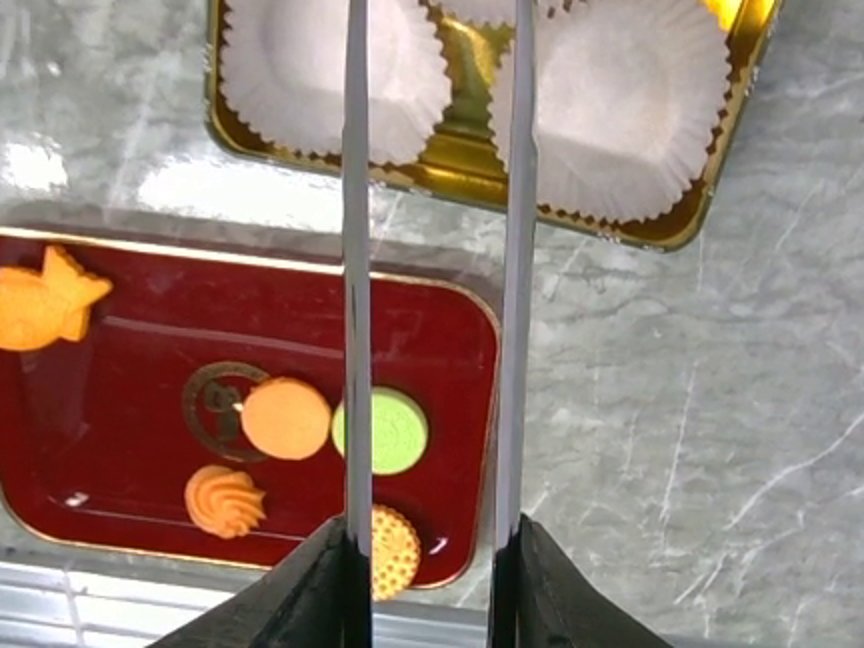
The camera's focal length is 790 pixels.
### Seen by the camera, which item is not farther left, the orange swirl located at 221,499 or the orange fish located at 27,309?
The orange swirl.

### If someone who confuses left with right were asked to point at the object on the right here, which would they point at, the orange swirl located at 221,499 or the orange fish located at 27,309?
The orange fish.

